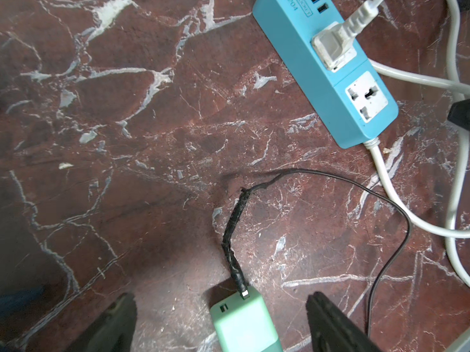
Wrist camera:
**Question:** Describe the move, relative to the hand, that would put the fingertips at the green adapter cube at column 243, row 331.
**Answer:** 1.6 cm to the right, 7.2 cm down and 2.9 cm forward in the hand's frame.

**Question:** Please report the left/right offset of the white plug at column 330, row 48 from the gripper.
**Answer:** For the white plug at column 330, row 48: 9.0 cm to the right.

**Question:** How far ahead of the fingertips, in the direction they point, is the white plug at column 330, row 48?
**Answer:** I'd say 14.2 cm.

